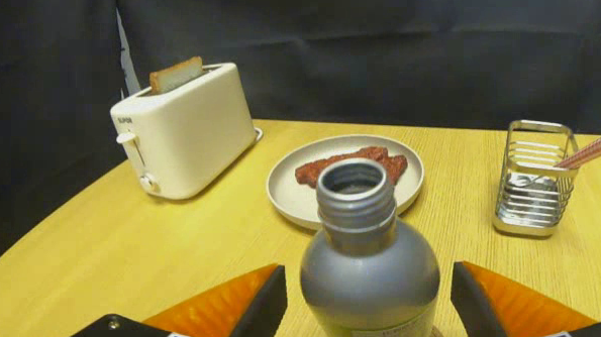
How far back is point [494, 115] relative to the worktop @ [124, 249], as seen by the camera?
Point [494, 115] is farther by 16.6 centimetres.
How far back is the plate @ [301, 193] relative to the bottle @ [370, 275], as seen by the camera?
The plate @ [301, 193] is farther by 31.2 centimetres.
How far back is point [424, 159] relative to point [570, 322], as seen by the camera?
Point [424, 159] is farther by 35.5 centimetres.
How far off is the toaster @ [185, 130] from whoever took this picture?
Approximately 44.4 centimetres.
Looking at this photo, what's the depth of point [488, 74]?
Maybe 53.4 centimetres.
